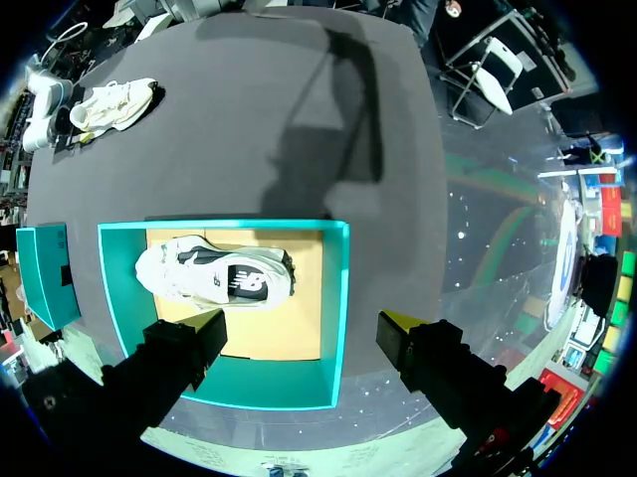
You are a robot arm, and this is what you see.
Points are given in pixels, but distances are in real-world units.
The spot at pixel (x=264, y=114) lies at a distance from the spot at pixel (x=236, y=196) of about 16.5 centimetres.
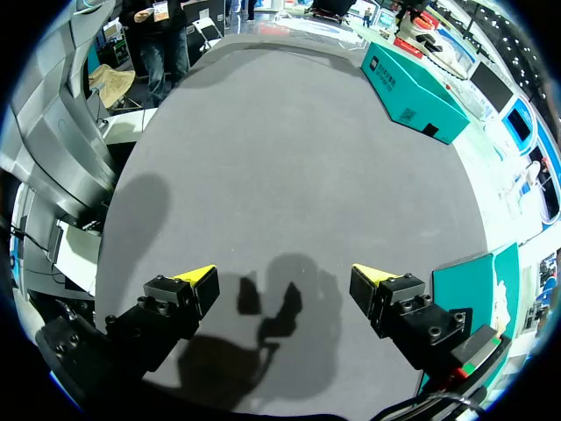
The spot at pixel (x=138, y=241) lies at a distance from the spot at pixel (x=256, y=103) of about 36.2 centimetres.
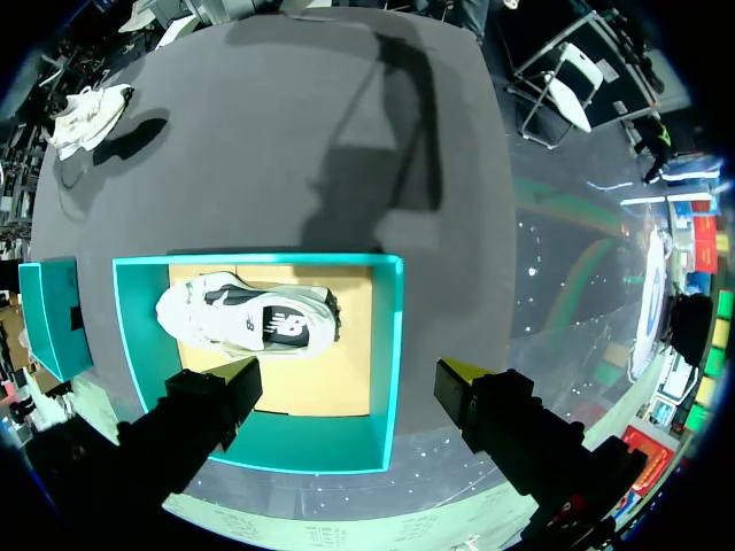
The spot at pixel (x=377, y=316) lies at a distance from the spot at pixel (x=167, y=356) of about 36.8 centimetres.
